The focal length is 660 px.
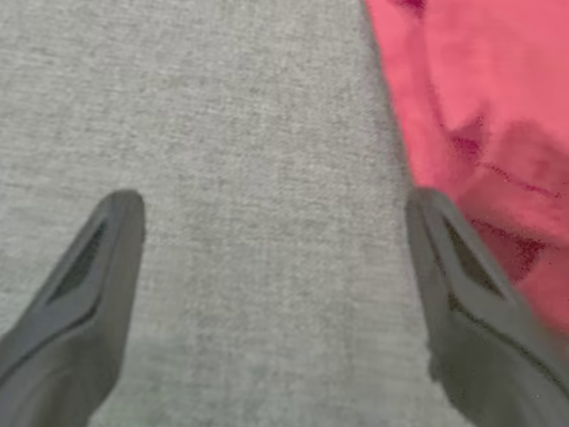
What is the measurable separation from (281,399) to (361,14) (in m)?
0.107

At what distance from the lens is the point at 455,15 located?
16.2 cm

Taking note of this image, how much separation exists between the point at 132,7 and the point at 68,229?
6.6cm

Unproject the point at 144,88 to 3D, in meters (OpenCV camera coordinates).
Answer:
(-0.031, -0.028, 0.144)

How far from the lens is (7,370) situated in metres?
0.070

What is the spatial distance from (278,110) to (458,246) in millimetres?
63

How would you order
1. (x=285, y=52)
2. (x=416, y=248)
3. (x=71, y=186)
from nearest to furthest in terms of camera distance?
(x=416, y=248) < (x=71, y=186) < (x=285, y=52)

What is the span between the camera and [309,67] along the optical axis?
0.516 ft

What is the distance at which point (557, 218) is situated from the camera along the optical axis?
12.6 centimetres

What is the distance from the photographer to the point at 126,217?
0.096 metres

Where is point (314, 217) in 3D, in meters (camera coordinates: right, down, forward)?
(0.006, 0.001, 0.132)

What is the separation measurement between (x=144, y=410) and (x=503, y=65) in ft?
0.350

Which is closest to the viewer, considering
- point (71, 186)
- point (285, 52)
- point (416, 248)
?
point (416, 248)

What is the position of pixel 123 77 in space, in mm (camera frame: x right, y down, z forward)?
(-36, -30, 145)

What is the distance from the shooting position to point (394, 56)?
0.153 meters

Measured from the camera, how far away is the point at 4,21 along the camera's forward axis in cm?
14.8

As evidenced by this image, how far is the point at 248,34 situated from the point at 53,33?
46mm

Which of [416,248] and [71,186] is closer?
[416,248]

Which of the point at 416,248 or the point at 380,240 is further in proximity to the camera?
the point at 380,240

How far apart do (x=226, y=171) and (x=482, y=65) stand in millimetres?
64

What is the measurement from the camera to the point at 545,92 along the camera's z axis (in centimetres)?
14.7

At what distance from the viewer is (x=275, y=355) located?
0.377 feet
